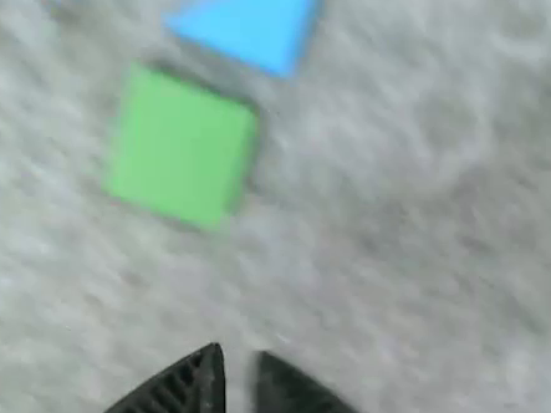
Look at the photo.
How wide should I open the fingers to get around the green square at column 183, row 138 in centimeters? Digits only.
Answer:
3.7
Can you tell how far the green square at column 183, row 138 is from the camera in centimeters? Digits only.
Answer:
15.7
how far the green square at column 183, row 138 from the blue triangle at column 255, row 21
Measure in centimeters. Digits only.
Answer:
3.6
